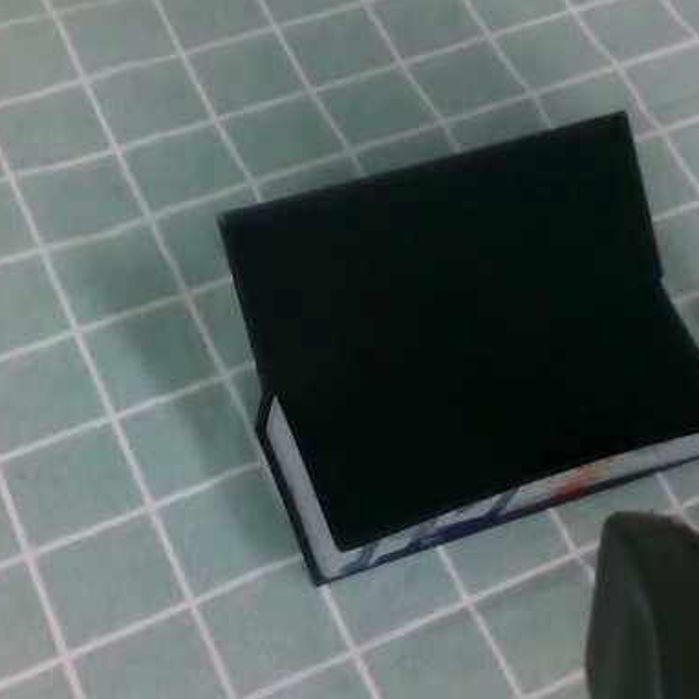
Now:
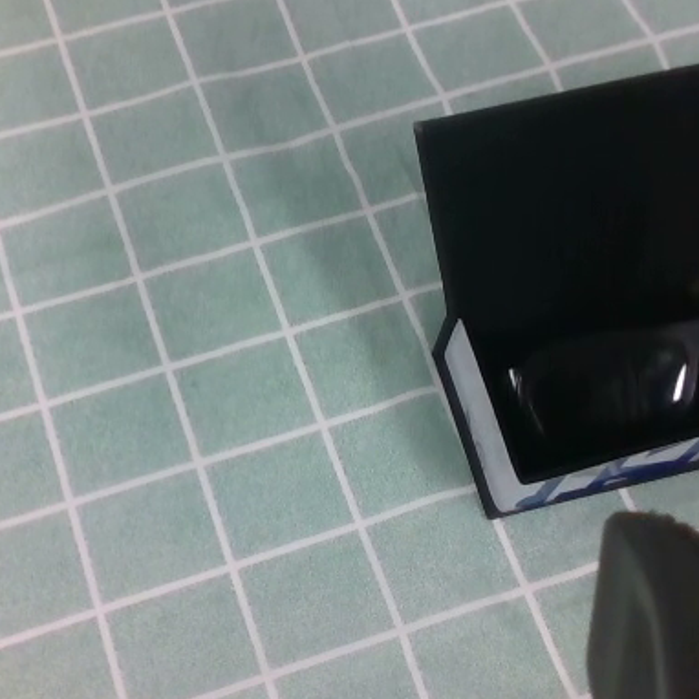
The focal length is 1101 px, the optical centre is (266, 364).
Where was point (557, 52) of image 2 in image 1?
[356, 137]
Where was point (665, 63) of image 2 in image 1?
[455, 145]
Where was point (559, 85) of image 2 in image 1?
[360, 169]
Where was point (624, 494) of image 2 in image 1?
[441, 552]
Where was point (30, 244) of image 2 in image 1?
out of view
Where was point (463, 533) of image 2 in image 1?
[292, 603]
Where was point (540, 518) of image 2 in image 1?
[364, 582]
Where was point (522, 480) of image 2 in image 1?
[341, 548]
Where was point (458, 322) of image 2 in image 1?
[274, 399]
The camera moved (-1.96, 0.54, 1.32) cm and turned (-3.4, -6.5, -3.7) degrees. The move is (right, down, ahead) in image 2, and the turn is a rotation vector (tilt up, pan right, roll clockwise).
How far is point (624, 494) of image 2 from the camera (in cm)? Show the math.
Same point in image 1: (441, 552)
Lens distortion: small
Without the rotation = (441, 552) rotated by (3.4, 6.5, 3.7) degrees = (559, 504)
Shift in x = 559 - 624 = -65 px
Pixels from centre = 559 - 266 = 293 px
Depth = (focal length * move right - pixels from centre * move ahead) / shift = (1101 * (-1.96) - 293 * 1.32) / (-65) = (-2157.96 - 386.76) / (-65) = -2544.72 / (-65) = 39.1 cm
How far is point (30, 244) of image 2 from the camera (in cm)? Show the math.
Same point in image 1: out of view, so can't triangulate
Depth by eye ~ 44.1 cm
